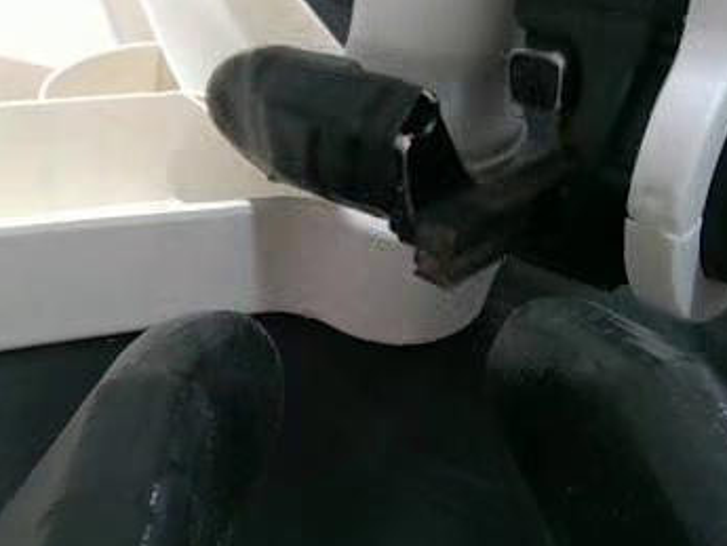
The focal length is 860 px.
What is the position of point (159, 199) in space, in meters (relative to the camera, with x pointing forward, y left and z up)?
(0.192, 0.046, 0.017)

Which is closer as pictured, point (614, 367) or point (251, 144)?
point (614, 367)

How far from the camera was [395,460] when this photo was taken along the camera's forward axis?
0.182 metres

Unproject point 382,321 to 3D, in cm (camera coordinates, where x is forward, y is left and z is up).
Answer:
(20.5, -0.4, -1.2)

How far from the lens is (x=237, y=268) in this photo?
0.650 feet

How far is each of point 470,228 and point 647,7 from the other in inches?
1.76

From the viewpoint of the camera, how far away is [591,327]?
0.284 feet

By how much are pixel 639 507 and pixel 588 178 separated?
92mm

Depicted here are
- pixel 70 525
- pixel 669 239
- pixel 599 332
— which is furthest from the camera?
pixel 669 239

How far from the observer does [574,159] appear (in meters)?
0.154

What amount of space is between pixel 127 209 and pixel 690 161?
11.1cm

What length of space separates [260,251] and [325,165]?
4.6 centimetres

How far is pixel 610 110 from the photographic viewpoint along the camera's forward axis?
14.7 cm

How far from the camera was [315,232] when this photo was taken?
19.6cm

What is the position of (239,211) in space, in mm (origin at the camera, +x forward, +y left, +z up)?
(190, 28, 13)

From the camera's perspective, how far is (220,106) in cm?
17.3

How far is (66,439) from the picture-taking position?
0.227 feet

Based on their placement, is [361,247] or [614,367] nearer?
[614,367]

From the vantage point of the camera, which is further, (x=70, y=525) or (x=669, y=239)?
(x=669, y=239)

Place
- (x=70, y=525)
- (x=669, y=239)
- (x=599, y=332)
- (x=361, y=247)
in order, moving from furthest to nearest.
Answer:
(x=361, y=247) → (x=669, y=239) → (x=599, y=332) → (x=70, y=525)

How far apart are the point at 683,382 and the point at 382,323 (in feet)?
0.436

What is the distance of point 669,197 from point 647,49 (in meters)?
0.025

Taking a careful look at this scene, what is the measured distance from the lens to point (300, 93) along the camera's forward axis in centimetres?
16.1
